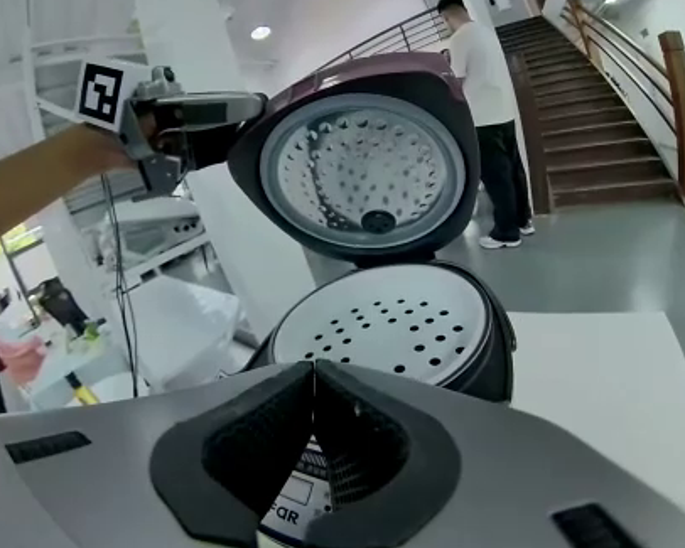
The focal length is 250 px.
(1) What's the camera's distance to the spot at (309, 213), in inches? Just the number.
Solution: 12.4
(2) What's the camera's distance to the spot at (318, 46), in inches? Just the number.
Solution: 206.1
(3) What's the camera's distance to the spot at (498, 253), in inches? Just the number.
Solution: 63.8
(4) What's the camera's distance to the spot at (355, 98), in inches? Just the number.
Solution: 7.3
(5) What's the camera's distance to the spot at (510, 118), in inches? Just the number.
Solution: 50.3
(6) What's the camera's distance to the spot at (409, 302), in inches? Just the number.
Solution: 14.0
